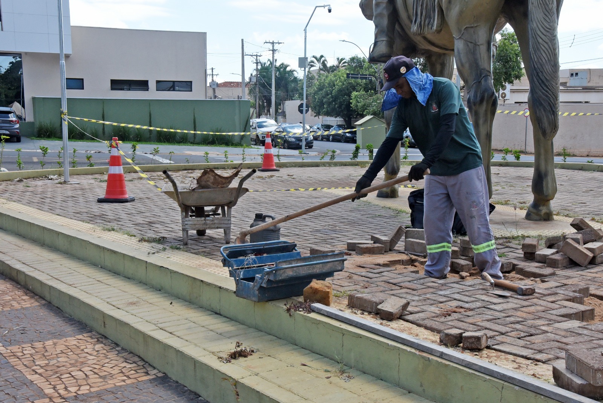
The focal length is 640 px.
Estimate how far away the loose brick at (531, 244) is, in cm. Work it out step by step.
Edge pixels: (521, 245), (539, 245)
True size ≈ 16.2 cm
Apparent size = 539 - 521 = 18 px
Depth = focal length × true size / apparent size = 640 × 16.2 / 18 = 576.0 cm
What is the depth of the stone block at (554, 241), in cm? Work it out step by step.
Edge pixels: (544, 243), (563, 240)
True size ≈ 18.3 cm
Apparent size = √((563 - 544)² + (243 - 240)²) = 19 px
Depth = focal length × true size / apparent size = 640 × 18.3 / 19 = 616.4 cm
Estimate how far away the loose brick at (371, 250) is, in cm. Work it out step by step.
Edge pixels: (355, 249), (384, 248)
True size ≈ 28.6 cm
Apparent size = √((384 - 355)² + (249 - 248)²) = 29 px
Depth = focal length × true size / apparent size = 640 × 28.6 / 29 = 631.2 cm
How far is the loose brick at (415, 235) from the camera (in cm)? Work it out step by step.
Edge pixels: (404, 233), (424, 234)
True size ≈ 20.1 cm
Apparent size = √((424 - 404)² + (234 - 233)²) = 20 px
Depth = focal length × true size / apparent size = 640 × 20.1 / 20 = 643.2 cm
